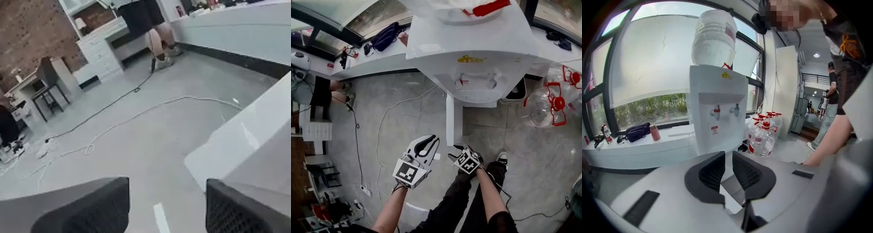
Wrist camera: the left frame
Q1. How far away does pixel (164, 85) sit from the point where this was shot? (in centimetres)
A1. about 136.2 centimetres

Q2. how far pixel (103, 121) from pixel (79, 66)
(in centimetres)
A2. about 195.9 centimetres

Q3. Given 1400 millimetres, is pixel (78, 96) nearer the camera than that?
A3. no

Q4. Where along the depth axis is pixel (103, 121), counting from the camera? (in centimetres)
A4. about 139.8 centimetres

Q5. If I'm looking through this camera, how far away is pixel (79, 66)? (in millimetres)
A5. about 2898 millimetres

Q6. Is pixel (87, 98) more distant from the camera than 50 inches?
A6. yes

